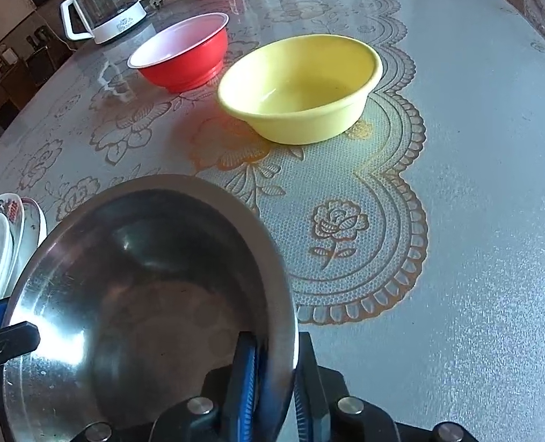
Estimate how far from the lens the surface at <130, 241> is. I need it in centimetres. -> It's 16.7 centimetres away.
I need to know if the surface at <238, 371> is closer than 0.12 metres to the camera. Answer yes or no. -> Yes.
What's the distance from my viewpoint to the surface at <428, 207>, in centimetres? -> Depth: 17.7 centimetres.
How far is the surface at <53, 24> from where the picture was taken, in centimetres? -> It's 180.2 centimetres away.
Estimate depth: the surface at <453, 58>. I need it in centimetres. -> Close to 25.7 centimetres.
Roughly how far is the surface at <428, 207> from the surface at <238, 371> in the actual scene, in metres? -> About 0.144 metres apart.
